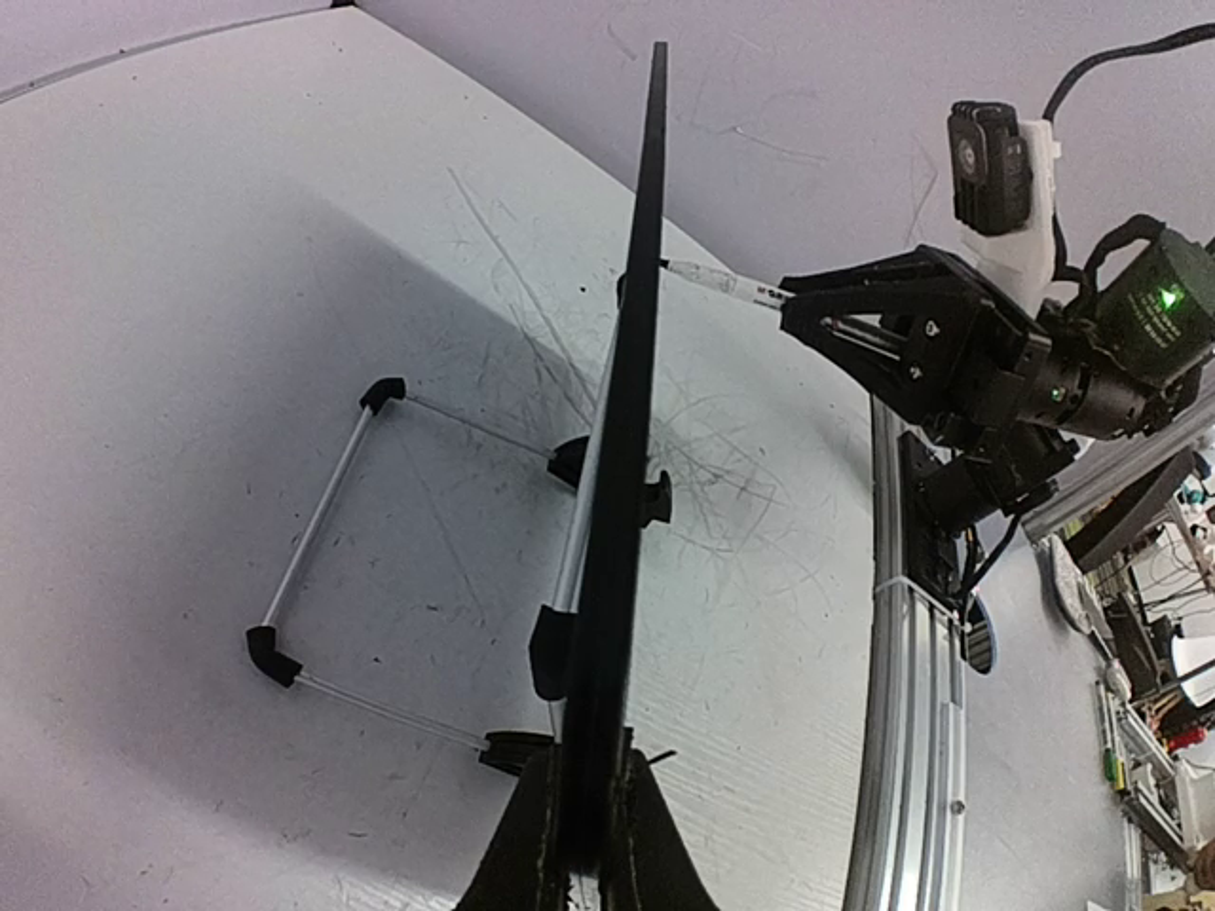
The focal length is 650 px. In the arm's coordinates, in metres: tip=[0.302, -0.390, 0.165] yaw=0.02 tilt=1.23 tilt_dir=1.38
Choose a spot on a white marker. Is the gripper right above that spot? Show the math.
White marker: pixel (745, 289)
Spot straight below the gripper: (367, 836)
Offset right in the picture ≈ 0.080 m
Offset up in the picture ≈ 0.200 m
Picture right, in the arm's axes = (cos(yaw), sin(yaw)) = (cos(0.02), sin(0.02)) = (1.000, 0.020)
Picture up, in the arm's axes = (-sin(yaw), cos(yaw)) = (-0.020, 1.000)
Move = offset right × picture right + offset up × picture up = 0.080 × (1.000, 0.020) + 0.200 × (-0.020, 1.000) = (0.076, 0.202) m
Goal = tip + move = (0.302, -0.390) + (0.076, 0.202) = (0.378, -0.188) m
Length of the move = √(0.076² + 0.202²) = 0.216 m
Lined up (within 0.02 m)? 0.216 ≥ 0.02, so no
